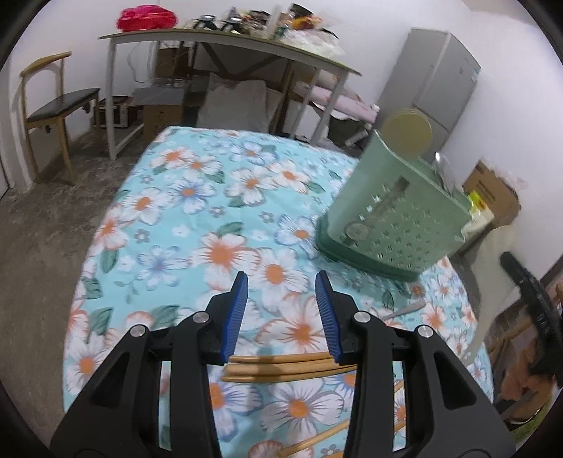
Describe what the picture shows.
A black gripper reaches over a table with a blue floral cloth, holding a green container and several wooden sticks, with a chair and a cluttered desk in the background.
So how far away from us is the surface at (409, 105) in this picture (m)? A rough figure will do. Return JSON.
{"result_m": 1.45}
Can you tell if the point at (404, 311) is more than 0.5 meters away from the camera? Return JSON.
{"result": false}
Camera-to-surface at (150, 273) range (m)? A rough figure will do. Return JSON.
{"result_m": 0.16}
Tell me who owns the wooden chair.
The photo can't show that.
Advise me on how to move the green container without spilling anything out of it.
Hold it firmly on both sides, keep it level and move it slowly.
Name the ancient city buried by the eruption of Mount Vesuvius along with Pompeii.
Herculaneum
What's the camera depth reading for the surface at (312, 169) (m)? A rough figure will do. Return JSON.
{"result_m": 0.35}
